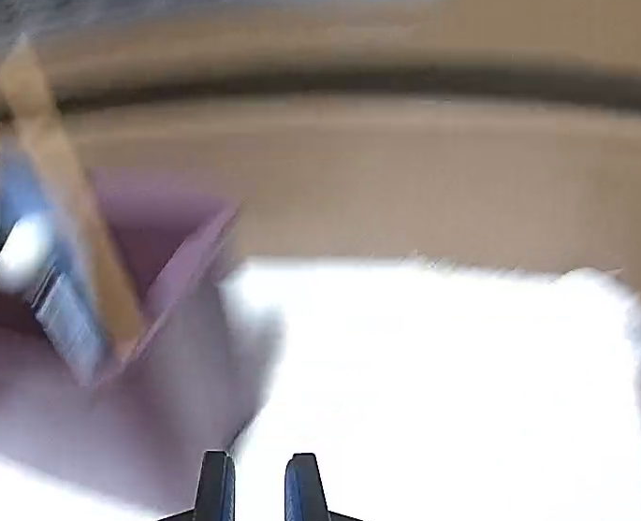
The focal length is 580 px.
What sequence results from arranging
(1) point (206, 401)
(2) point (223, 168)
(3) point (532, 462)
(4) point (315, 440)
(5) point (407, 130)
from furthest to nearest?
(2) point (223, 168) > (5) point (407, 130) > (4) point (315, 440) > (3) point (532, 462) > (1) point (206, 401)

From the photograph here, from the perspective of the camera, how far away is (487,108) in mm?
258

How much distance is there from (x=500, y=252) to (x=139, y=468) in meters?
0.215

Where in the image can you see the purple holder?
(153, 268)

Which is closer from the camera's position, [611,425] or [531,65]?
[611,425]

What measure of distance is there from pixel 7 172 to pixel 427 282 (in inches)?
8.28

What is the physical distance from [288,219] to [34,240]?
0.491ft

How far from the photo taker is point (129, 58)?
0.875 feet

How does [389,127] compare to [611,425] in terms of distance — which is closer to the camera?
[611,425]

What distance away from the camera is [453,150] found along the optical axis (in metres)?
0.273

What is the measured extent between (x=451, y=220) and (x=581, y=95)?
95mm

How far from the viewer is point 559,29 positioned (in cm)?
22.4

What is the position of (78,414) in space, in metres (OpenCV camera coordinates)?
(-0.075, 0.047, 0.163)

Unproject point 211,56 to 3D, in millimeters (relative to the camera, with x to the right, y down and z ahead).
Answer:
(-50, -100, 263)

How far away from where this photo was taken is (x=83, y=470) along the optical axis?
0.196 m

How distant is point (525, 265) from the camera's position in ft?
0.996

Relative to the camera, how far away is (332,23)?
0.243 meters

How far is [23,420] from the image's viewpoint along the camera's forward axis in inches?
7.09
